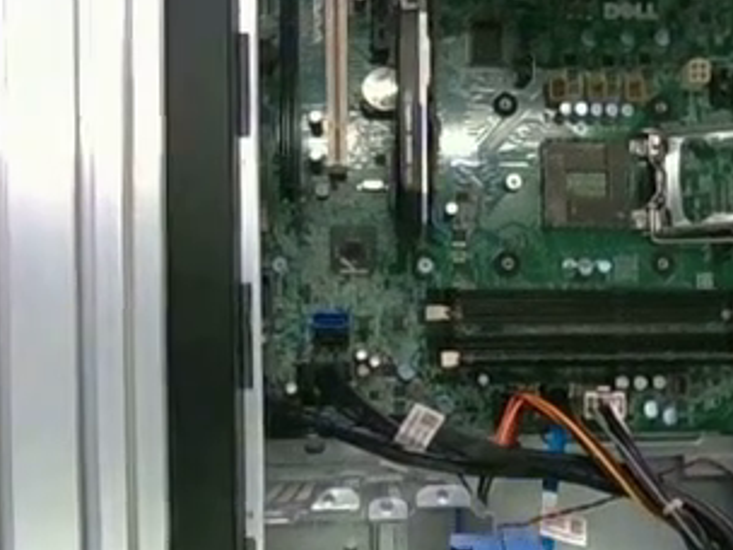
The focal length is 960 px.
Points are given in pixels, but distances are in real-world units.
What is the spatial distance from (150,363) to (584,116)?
0.777ft

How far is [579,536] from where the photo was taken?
0.394m

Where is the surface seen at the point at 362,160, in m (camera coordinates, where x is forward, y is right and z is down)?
(0.455, -0.001, -0.052)

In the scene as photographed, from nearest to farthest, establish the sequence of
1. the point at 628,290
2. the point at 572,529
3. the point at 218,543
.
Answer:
the point at 218,543
the point at 572,529
the point at 628,290

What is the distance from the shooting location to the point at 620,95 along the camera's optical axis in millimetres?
462

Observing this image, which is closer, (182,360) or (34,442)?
(182,360)

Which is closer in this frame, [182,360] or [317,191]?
[182,360]

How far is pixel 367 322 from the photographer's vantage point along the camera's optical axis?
1.467 ft

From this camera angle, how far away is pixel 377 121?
18.06 inches

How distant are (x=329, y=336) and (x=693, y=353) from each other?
171 millimetres

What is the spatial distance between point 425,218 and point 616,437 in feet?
0.407

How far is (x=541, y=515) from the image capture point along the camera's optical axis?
1.315 ft

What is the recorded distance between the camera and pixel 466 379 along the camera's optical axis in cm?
44.1

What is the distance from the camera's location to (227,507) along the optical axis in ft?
0.924

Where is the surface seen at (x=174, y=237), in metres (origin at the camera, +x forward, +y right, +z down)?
(0.292, -0.056, -0.010)

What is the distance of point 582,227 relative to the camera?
0.453m

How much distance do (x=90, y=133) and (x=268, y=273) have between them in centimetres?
11.3

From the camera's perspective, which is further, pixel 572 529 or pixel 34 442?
pixel 34 442

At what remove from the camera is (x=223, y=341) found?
0.947 feet

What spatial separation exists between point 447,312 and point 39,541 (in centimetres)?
21.9

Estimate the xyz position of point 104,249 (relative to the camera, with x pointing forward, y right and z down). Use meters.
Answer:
(0.470, -0.122, -0.010)

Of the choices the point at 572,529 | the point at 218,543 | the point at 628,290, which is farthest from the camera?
the point at 628,290

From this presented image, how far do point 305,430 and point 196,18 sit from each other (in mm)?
173
